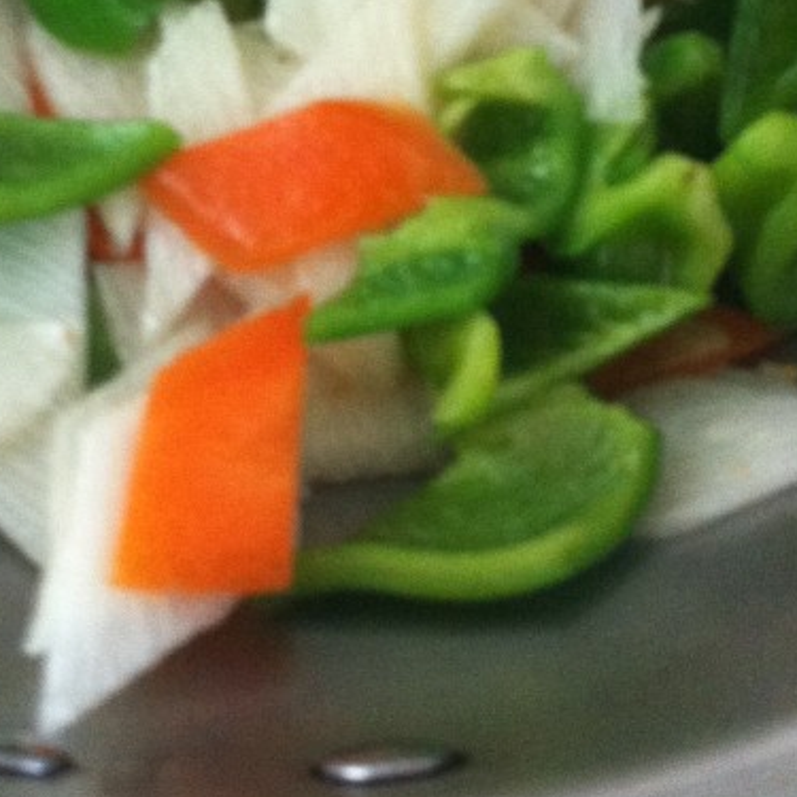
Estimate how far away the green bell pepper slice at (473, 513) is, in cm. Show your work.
Endpoints: (302, 594), (646, 423)
Actual size ≈ 4.7 cm
Size in pixels = √((646 − 302)² + (594 − 423)²) = 384 px
Focal length ≈ 2760 px
Depth = focal length × actual size ÷ size in pixels = 2760 × 4.7 ÷ 384 = 33.8 cm
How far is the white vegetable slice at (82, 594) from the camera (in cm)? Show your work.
Endpoints: (156, 363), (48, 740)
Actual size ≈ 4.7 cm
Size in pixels = √((156 − 48)² + (740 − 363)²) = 392 px
Depth = focal length × actual size ÷ size in pixels = 2760 × 4.7 ÷ 392 = 33.1 cm
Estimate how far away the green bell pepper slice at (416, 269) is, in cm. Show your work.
Endpoints: (312, 311), (515, 272)
Actual size ≈ 2.6 cm
Size in pixels = √((515 − 312)² + (311 − 272)²) = 207 px
Depth = focal length × actual size ÷ size in pixels = 2760 × 2.6 ÷ 207 = 34.7 cm
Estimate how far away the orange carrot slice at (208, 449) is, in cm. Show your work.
Endpoints: (258, 314), (242, 600)
Actual size ≈ 3.5 cm
Size in pixels = √((258 − 242)² + (600 − 314)²) = 286 px
Depth = focal length × actual size ÷ size in pixels = 2760 × 3.5 ÷ 286 = 33.8 cm
